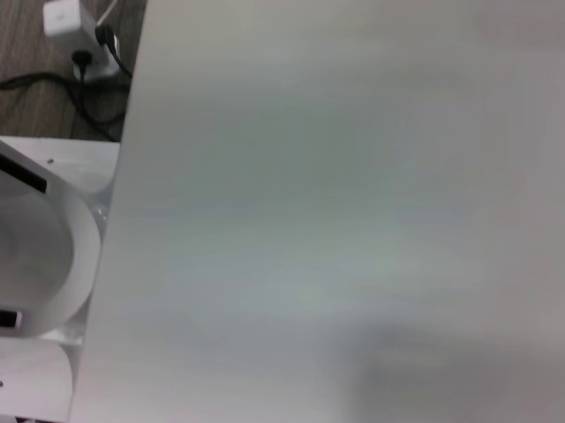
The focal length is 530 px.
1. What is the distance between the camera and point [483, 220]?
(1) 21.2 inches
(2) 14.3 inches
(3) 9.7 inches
3
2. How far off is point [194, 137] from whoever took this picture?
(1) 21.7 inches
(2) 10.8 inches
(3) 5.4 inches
2
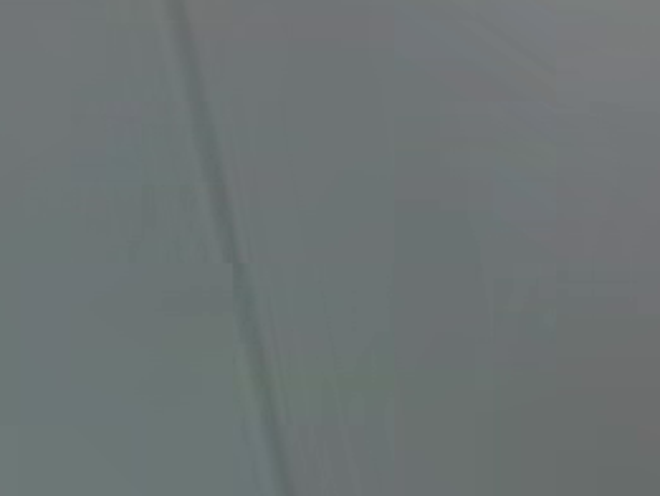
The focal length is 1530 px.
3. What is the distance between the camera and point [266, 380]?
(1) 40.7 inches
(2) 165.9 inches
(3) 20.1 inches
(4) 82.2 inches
3
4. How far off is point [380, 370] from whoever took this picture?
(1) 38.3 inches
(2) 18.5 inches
2
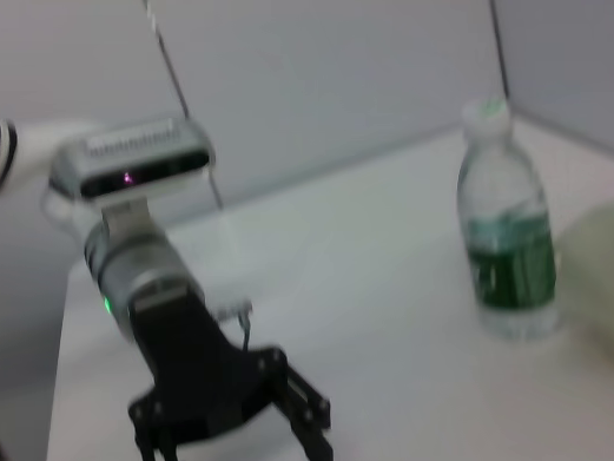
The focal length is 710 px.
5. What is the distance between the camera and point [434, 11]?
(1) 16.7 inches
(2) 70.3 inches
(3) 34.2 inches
3
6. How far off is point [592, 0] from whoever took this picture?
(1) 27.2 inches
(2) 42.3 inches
1
